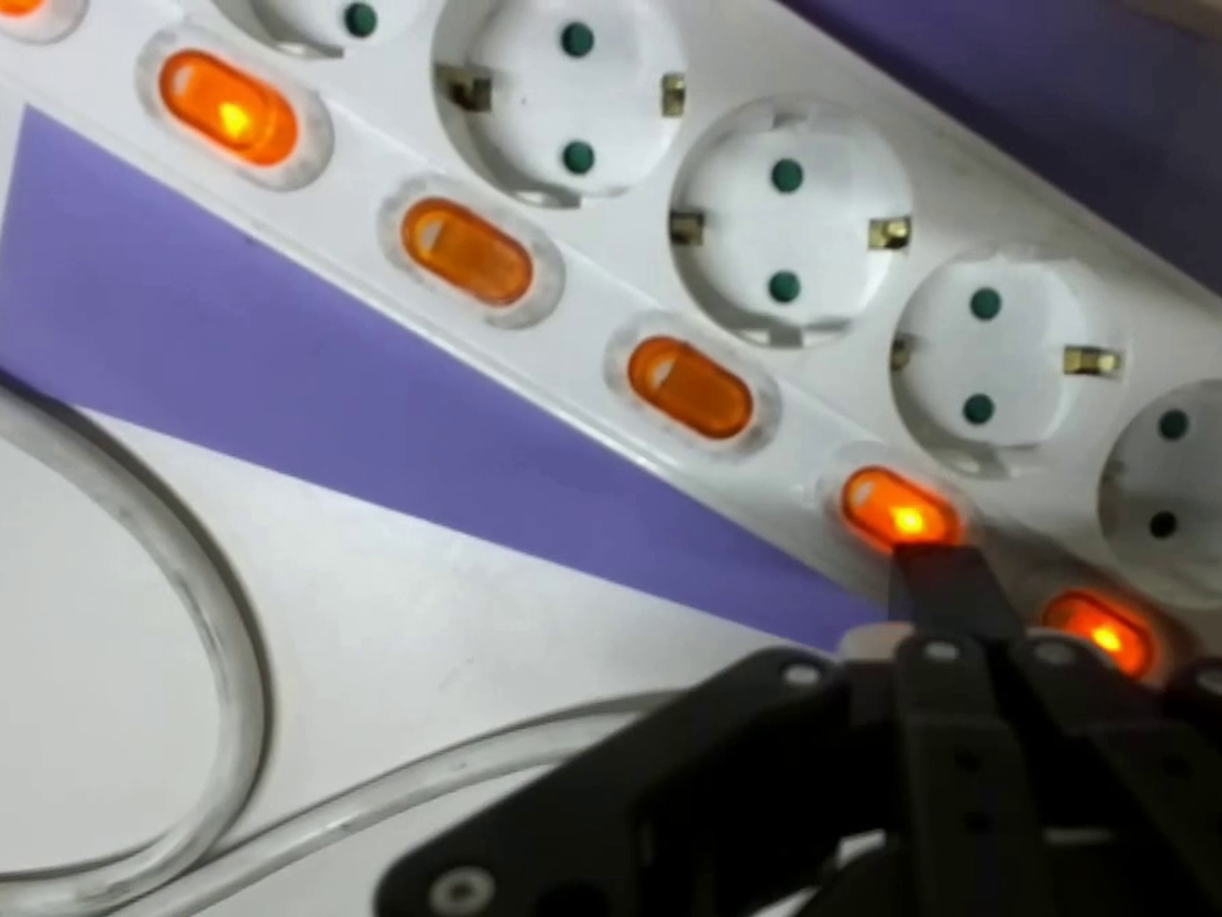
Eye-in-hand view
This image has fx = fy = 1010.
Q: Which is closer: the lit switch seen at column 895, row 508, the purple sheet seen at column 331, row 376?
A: the lit switch
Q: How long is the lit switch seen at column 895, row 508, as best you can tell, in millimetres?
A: 20 millimeters
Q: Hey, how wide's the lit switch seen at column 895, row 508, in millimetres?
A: 12 millimeters
